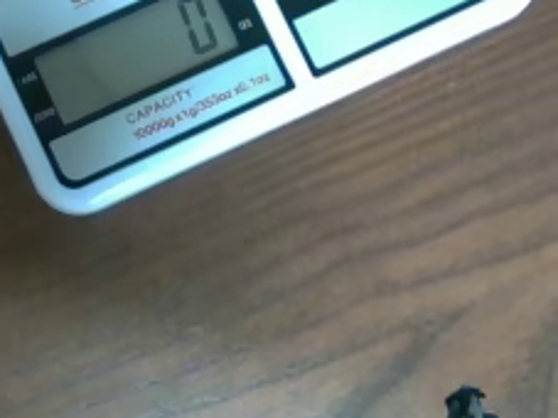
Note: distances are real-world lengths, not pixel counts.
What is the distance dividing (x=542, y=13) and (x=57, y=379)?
17.4 cm

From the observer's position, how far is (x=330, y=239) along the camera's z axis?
22.9cm

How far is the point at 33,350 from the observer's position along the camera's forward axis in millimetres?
206

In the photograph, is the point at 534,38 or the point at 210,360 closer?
the point at 210,360

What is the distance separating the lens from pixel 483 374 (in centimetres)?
23.3

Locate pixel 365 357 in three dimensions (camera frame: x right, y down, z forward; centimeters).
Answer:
(2.1, 4.0, 22.6)

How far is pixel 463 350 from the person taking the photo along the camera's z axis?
232 mm

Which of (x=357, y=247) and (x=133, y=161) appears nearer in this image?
(x=133, y=161)

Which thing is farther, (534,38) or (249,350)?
(534,38)

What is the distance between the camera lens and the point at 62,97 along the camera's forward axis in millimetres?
201

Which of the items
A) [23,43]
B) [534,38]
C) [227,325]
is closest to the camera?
[23,43]

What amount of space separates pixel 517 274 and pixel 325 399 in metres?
0.064

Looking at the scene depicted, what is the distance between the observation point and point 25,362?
0.205 m

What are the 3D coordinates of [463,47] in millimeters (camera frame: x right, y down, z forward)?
(51, -47, 246)

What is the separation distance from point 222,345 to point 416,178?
0.072 meters

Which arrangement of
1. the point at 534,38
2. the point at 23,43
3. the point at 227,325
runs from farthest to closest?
the point at 534,38, the point at 227,325, the point at 23,43

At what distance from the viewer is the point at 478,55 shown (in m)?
0.247

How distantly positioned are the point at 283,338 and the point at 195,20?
0.088 m

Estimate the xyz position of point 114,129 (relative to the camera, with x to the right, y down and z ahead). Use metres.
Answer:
(-0.043, -0.021, 0.205)

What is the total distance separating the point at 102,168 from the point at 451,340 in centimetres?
10.5

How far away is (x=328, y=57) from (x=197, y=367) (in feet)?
0.295

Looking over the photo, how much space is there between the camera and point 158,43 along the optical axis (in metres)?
0.209

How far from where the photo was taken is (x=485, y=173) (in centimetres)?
24.1
